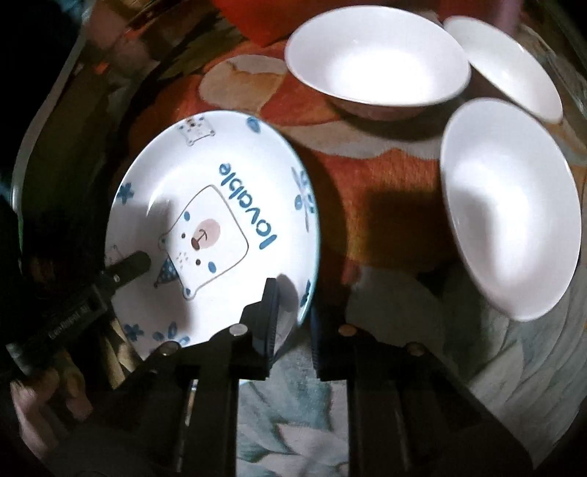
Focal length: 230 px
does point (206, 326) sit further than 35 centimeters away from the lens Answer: no
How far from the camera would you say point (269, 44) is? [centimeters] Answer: around 17.6 centimeters
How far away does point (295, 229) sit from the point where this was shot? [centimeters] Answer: around 12.2 centimeters
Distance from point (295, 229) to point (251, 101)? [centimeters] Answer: around 12.6 centimeters
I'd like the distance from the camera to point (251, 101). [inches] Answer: around 6.6 inches
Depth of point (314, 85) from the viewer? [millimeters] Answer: around 97 millimeters
